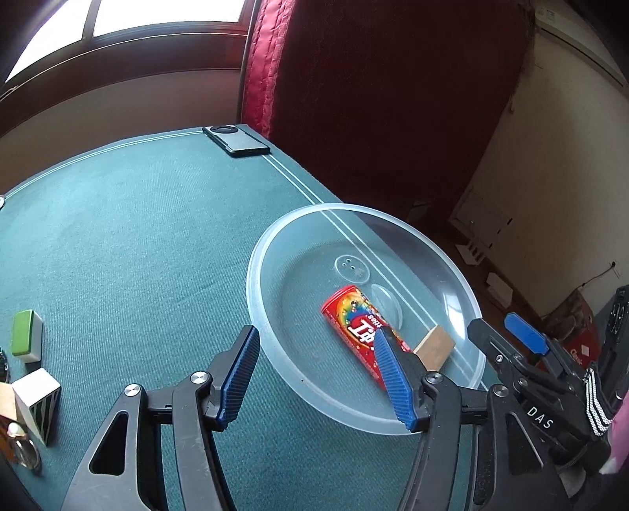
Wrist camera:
proximity winner the spot at pixel 346,184 vs the spot at pixel 419,170:
The spot at pixel 346,184.
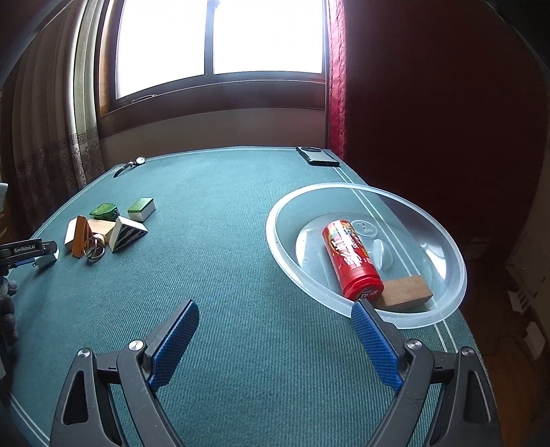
proximity winner the spot at pixel 286,267 vs the spot at pixel 176,78:
The spot at pixel 286,267.
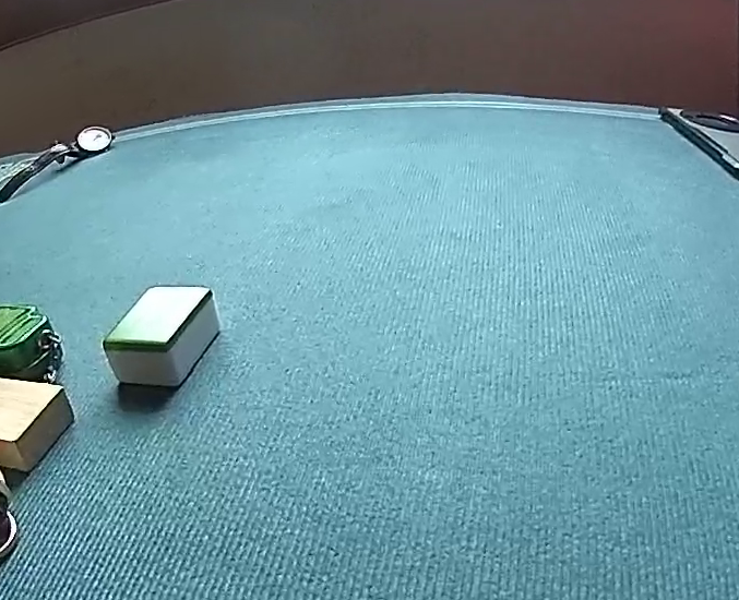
proximity winner the spot at pixel 432,278 vs the spot at pixel 252,550:
The spot at pixel 252,550.
